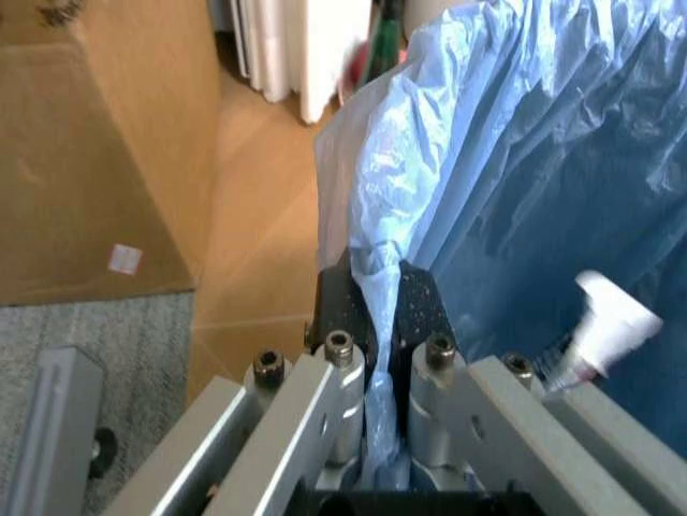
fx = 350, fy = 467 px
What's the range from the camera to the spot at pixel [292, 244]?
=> ~520 millimetres
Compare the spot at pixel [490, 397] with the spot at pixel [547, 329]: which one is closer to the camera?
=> the spot at pixel [490, 397]
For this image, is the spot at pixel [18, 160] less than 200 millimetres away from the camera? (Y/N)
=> N
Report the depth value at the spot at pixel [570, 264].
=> ~220 millimetres
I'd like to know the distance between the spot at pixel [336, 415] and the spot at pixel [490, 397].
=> ~37 millimetres
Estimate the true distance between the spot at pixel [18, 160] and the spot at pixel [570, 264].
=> ~428 millimetres
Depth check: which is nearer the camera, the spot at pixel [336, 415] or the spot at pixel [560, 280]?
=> the spot at pixel [336, 415]
